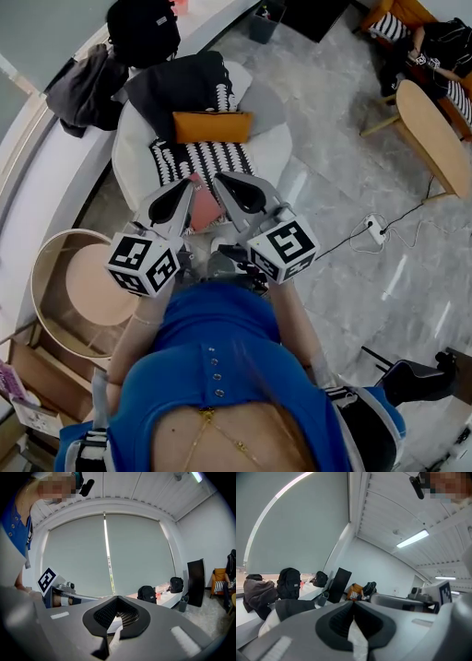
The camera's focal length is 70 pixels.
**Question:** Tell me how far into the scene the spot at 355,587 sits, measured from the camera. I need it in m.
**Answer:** About 2.66m.

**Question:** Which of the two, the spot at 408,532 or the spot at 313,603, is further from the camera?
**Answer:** The spot at 408,532 sits farther back.

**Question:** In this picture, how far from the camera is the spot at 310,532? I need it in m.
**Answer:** 0.78m.

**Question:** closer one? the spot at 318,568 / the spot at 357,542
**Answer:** It looks like the spot at 318,568 is nearer.

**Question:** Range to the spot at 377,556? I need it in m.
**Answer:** I'd say 3.05m.

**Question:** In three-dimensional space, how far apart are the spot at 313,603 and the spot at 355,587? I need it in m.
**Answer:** Just about 2.10m.

